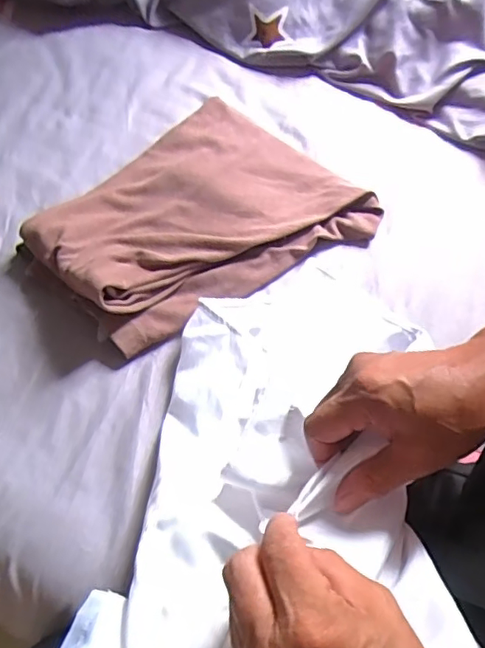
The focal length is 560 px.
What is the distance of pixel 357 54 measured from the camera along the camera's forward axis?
28.67 inches

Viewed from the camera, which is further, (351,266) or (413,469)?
(351,266)

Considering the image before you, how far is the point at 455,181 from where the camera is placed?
0.66 m

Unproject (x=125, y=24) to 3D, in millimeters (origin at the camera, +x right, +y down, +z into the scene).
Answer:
(-166, -426, 826)

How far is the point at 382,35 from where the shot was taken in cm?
71.5

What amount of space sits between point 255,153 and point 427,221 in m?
0.21

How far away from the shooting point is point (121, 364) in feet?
1.82

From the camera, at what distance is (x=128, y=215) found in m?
0.61

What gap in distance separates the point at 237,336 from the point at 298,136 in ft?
1.01

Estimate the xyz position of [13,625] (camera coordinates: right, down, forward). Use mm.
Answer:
(-203, 267, 499)

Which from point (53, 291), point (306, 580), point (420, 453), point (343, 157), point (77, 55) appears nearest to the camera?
point (306, 580)

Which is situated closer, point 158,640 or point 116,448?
point 158,640

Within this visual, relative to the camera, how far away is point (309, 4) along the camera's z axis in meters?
0.75

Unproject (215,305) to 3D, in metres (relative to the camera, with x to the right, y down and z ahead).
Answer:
(-0.027, -0.019, 0.575)

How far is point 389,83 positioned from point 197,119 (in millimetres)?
250

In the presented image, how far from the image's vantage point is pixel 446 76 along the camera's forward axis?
2.254ft

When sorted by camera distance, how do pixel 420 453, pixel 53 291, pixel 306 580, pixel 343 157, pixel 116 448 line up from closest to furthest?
pixel 306 580
pixel 420 453
pixel 116 448
pixel 53 291
pixel 343 157

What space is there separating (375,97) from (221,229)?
0.30 metres

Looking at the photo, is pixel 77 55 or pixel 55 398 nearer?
pixel 55 398

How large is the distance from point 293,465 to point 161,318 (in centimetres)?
22.3

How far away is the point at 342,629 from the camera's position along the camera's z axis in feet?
0.77

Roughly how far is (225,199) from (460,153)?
0.30 metres

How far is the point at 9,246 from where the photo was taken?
0.62 meters
